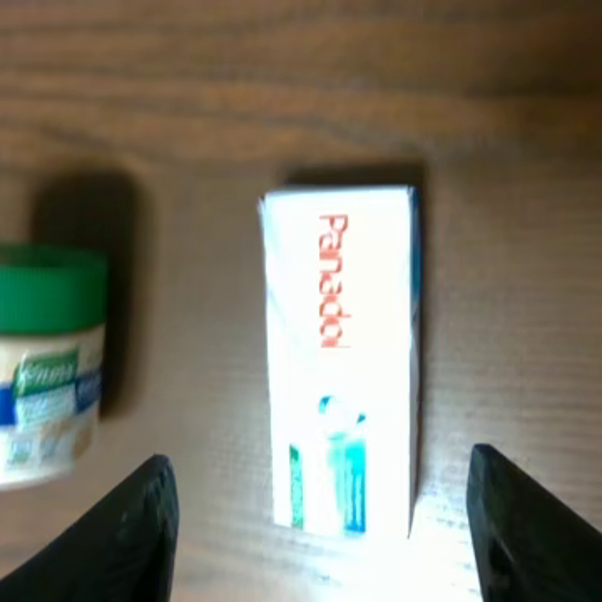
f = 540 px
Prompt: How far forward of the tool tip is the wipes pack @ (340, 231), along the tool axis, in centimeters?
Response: 10.2 centimeters

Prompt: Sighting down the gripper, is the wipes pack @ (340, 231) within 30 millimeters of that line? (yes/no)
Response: yes

